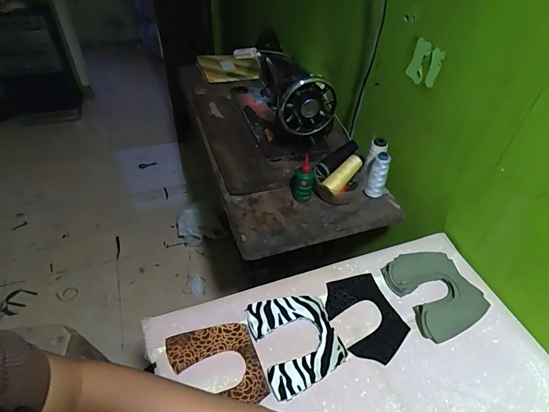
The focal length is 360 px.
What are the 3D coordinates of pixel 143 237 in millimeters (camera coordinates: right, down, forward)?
(-571, 139, 1650)

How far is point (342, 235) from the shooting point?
776 millimetres

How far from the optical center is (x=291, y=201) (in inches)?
32.27

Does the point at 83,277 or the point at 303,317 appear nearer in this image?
the point at 303,317

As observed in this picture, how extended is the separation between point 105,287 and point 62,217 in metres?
0.443

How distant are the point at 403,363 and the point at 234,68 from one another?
103.1 cm

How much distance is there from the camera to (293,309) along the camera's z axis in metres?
0.615

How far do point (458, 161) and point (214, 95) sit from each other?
69.6cm

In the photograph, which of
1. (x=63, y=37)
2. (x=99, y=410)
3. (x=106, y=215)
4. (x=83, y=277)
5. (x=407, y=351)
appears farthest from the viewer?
(x=63, y=37)

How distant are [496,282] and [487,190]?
0.583ft

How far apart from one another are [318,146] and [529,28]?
498 mm

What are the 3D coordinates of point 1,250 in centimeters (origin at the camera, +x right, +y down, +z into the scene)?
(-109.9, 18.1, 156.8)

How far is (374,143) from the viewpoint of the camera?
0.803m

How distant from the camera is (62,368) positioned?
1.087 feet

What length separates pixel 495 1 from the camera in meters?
0.541

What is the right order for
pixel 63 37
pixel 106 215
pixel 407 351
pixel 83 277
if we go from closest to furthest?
1. pixel 407 351
2. pixel 83 277
3. pixel 106 215
4. pixel 63 37

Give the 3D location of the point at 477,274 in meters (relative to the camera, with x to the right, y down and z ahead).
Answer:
(0.399, 0.135, 0.681)

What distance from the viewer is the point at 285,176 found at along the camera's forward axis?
87.1cm

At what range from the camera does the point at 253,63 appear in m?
1.217

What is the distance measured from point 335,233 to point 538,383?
43.1 cm

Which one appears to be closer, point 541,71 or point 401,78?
point 541,71

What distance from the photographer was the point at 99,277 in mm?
1492

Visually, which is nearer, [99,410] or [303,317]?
[99,410]
